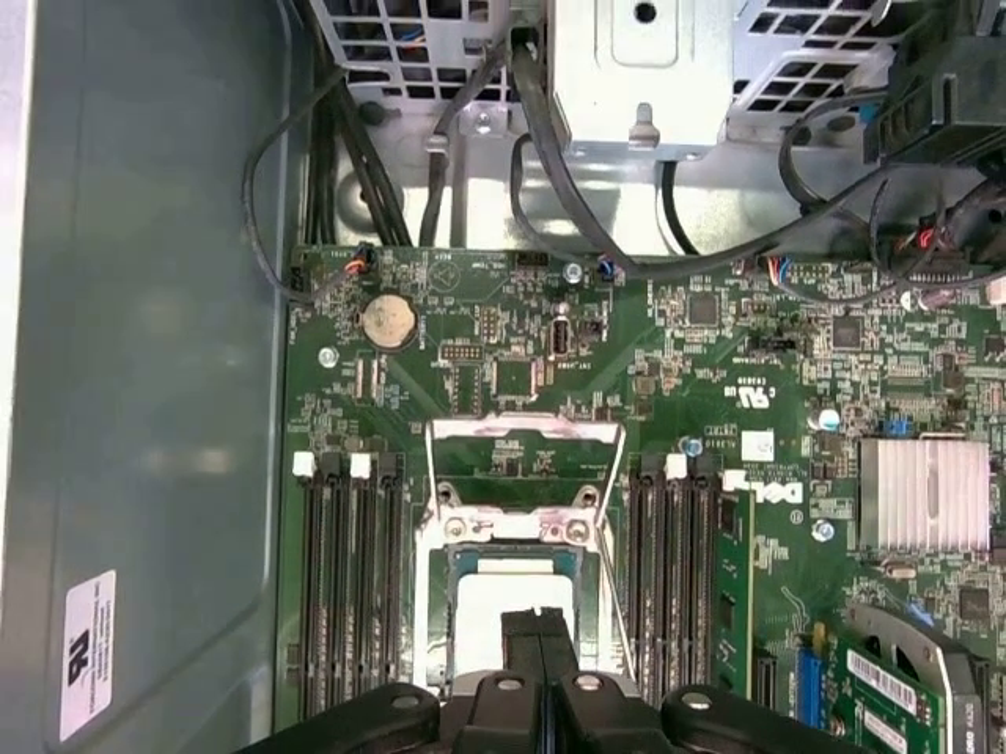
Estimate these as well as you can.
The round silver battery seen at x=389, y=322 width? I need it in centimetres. 1.9
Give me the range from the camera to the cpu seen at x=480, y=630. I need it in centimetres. 22.9
